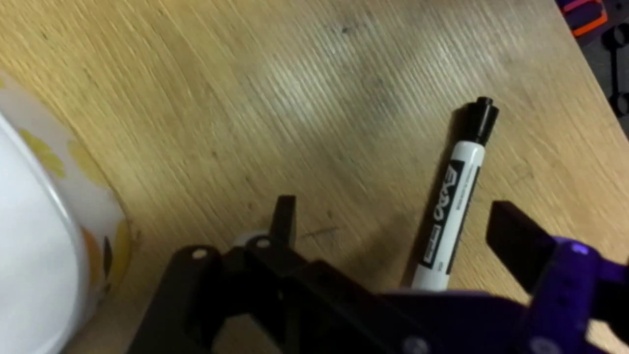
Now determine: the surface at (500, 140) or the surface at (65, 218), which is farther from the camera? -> The surface at (500, 140)
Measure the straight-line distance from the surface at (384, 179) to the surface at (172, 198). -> 0.122 m
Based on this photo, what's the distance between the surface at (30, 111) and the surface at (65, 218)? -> 0.063 m
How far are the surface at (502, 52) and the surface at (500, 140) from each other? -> 0.055 m
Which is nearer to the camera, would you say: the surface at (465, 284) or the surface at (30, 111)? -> The surface at (30, 111)
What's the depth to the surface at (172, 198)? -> 0.199 m
